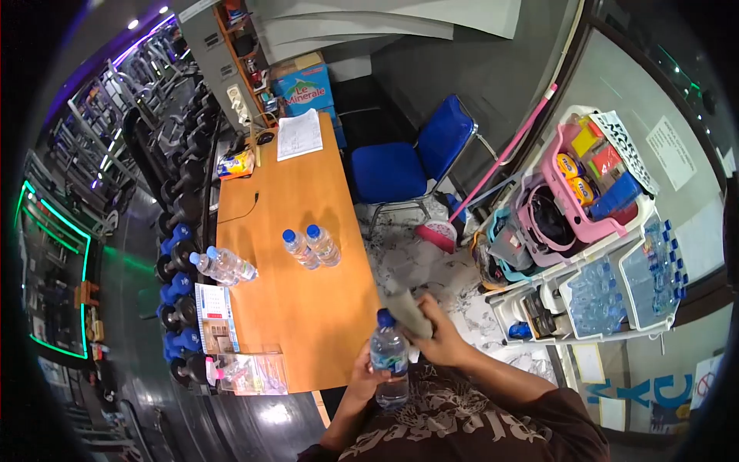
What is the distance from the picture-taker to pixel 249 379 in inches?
24.33

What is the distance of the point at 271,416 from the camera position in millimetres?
1221

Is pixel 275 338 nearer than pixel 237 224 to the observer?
Yes

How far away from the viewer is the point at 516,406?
11.07 inches

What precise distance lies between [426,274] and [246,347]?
122.8 centimetres

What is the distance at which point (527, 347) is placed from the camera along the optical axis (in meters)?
1.32

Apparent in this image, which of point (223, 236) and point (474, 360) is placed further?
point (223, 236)

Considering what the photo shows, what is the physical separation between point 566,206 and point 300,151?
1097 millimetres

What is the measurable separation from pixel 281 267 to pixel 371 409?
0.57 meters

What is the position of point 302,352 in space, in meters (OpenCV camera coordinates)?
(-0.249, 0.380, 0.661)

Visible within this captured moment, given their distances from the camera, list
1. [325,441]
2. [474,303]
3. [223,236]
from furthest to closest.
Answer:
[474,303] → [223,236] → [325,441]

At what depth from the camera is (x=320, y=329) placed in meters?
0.69

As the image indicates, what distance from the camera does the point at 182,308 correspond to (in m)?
0.59

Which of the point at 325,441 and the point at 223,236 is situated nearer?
the point at 325,441

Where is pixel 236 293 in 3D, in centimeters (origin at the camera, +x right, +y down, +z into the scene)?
(-53.5, 22.5, 75.1)

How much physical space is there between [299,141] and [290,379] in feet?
3.35

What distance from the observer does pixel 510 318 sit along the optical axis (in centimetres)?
141.4

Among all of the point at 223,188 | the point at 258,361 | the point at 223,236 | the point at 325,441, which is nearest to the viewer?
the point at 325,441

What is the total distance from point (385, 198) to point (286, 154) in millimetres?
591

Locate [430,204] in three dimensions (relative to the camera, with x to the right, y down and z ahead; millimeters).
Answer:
(391, -224, 1827)

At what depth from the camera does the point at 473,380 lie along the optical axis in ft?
1.07

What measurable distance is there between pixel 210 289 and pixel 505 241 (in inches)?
52.51

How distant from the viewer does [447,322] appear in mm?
346
